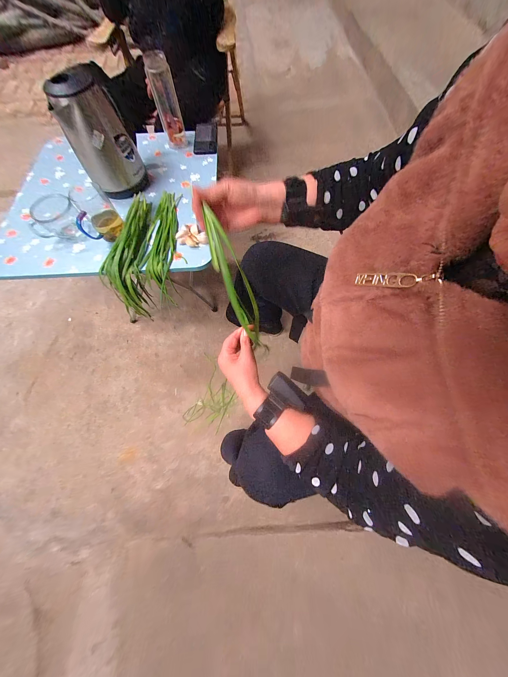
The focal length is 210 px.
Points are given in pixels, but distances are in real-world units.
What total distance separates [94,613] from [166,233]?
3.646 feet

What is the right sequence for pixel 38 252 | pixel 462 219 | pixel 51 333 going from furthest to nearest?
pixel 51 333
pixel 38 252
pixel 462 219

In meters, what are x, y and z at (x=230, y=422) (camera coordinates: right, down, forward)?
(-0.092, 0.332, 0.849)

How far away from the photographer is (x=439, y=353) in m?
0.162

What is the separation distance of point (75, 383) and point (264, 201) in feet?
3.268

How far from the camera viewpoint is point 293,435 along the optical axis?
1.108 ft

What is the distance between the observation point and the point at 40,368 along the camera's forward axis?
886 mm

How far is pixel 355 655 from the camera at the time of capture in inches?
22.62

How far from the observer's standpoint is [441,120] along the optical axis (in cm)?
18.6

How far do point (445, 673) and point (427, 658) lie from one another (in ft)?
0.227

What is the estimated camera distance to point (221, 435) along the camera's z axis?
0.823m

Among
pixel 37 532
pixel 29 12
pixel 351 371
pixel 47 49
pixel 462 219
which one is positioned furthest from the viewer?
pixel 47 49

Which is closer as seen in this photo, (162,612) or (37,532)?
(162,612)

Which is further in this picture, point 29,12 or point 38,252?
point 29,12

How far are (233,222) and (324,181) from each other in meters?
0.166

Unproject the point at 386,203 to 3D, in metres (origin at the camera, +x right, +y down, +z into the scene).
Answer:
(0.140, -0.142, 0.225)

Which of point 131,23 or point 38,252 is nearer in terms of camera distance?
point 38,252

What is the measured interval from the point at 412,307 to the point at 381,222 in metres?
0.104

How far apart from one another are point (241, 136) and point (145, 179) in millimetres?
1561

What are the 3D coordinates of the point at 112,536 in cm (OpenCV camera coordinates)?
(-46.6, 65.2, 70.4)

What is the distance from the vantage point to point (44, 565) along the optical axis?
0.663m

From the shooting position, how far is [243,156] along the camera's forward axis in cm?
173.0

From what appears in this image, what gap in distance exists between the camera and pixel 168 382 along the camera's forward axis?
35.58 inches
